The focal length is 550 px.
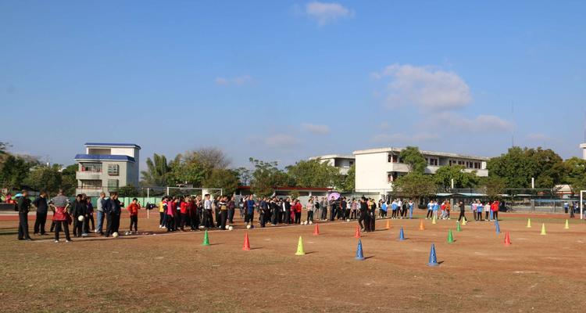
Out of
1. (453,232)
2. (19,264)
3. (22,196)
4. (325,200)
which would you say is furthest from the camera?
(325,200)

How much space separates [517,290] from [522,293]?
0.33m

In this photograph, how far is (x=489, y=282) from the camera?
11.2 metres

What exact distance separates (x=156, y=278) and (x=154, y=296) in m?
1.97

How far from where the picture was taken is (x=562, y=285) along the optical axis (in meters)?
10.9

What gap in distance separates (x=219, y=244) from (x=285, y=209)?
14.6m

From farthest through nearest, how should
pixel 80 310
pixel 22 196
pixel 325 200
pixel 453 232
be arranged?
pixel 325 200 > pixel 453 232 > pixel 22 196 > pixel 80 310

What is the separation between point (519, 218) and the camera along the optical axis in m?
46.5

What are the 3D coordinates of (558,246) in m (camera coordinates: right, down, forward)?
(9.30, 3.16, 19.12)

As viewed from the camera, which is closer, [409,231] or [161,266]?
[161,266]

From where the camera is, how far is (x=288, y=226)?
101 feet

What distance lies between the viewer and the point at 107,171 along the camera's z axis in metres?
78.9

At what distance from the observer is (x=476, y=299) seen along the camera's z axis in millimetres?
9312

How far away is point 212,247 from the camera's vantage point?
17.5 metres

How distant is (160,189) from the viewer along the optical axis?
64.9 metres

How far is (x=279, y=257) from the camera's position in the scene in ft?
49.0

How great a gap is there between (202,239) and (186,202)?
5.85 meters

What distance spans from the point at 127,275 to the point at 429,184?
60143 mm

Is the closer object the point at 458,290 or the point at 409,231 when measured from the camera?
the point at 458,290

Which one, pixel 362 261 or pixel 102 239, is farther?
pixel 102 239

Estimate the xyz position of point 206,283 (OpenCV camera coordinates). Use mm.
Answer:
(-1644, 2418, 10391)

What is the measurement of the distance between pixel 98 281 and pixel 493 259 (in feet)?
34.3

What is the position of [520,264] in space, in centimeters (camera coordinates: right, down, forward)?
(591, 279, 1416)
